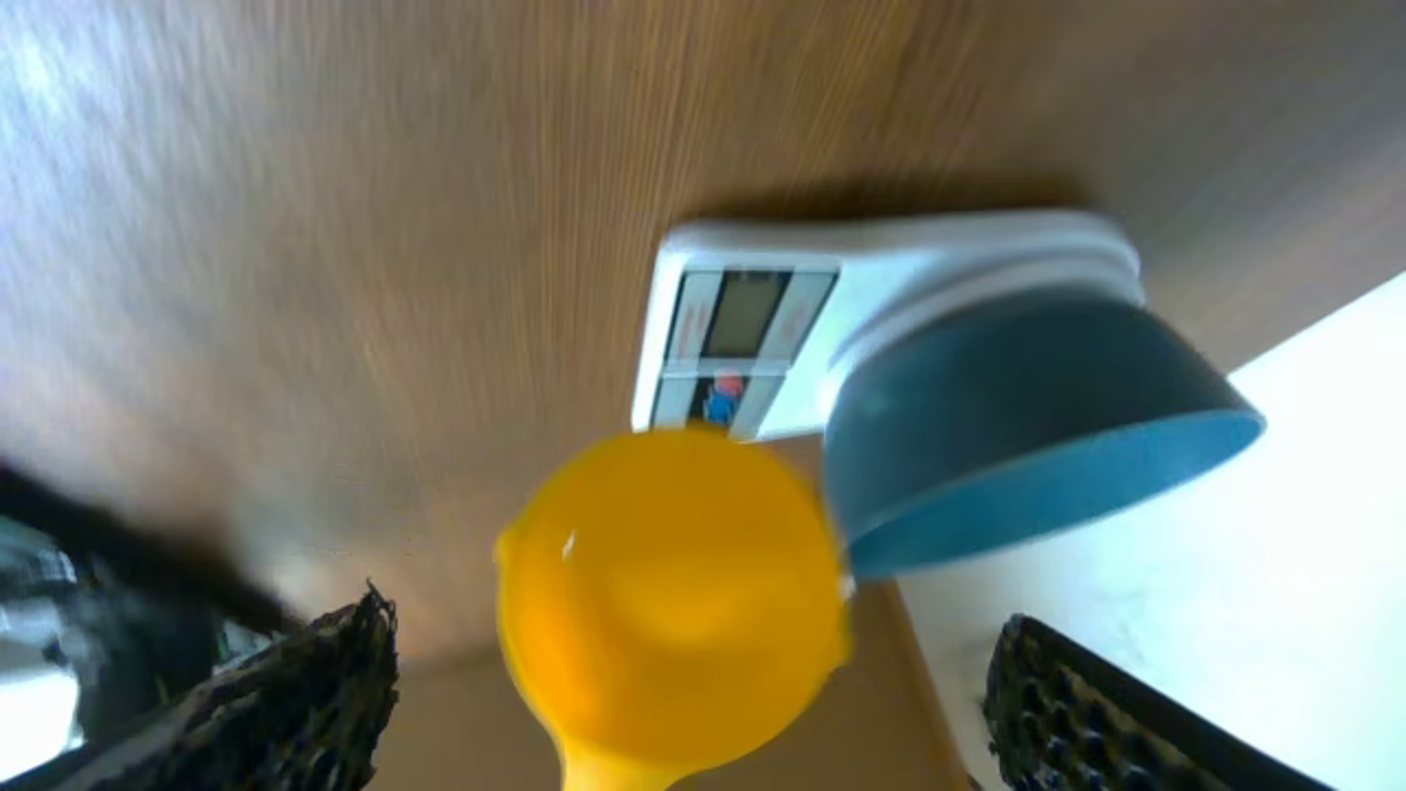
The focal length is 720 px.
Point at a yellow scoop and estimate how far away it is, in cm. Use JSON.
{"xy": [671, 596], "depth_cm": 13.5}
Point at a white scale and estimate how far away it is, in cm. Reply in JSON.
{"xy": [783, 299], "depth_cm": 26.2}
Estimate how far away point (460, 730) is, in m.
0.895
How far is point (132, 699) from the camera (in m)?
0.406
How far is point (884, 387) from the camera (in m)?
0.268
